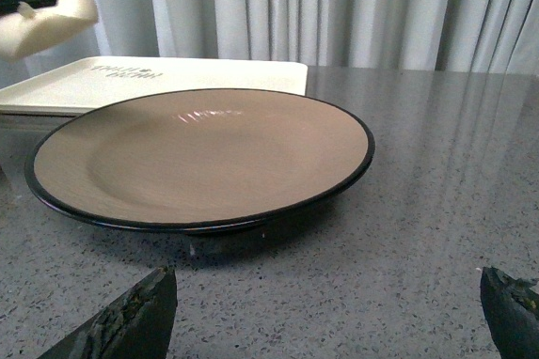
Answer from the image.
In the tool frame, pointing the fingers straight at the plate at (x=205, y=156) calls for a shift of 7.5cm to the left and 5.2cm down.
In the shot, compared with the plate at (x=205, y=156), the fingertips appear lower.
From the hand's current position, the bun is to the left.
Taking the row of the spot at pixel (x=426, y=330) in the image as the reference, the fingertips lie above it.
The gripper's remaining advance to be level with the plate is 19.3cm.
